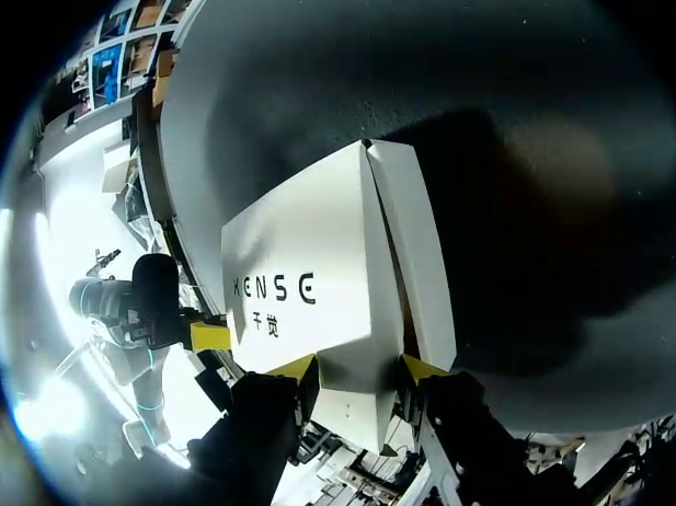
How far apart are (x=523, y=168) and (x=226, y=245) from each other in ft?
0.76

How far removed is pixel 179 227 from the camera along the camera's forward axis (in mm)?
1085

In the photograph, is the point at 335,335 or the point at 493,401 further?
the point at 493,401

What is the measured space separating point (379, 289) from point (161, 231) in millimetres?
1431

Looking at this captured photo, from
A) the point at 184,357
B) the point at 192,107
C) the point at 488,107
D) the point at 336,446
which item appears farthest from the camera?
the point at 336,446

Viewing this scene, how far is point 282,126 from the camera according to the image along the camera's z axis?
0.16m

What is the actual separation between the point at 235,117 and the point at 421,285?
0.803 feet

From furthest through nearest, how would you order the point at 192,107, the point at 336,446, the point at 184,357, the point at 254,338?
the point at 336,446, the point at 184,357, the point at 192,107, the point at 254,338

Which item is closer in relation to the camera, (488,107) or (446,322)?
(488,107)

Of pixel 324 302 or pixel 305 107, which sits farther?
pixel 305 107

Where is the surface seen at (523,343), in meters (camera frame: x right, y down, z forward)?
(0.113, 0.054, 0.099)

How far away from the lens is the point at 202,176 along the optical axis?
1.057ft

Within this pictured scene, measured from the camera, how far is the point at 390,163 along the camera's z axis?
9.0 centimetres

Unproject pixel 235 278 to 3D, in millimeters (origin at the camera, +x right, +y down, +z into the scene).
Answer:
(-90, 21, 186)

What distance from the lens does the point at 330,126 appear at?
0.445 ft

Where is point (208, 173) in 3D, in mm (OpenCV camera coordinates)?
(-198, -123, 298)

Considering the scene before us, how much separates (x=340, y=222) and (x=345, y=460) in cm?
504.9

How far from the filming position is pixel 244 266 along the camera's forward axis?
0.17m

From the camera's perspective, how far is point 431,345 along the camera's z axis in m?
0.10

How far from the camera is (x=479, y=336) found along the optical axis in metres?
0.12

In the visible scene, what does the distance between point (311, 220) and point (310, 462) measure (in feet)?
17.17

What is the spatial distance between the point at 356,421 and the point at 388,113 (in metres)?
0.16

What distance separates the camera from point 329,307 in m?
0.10
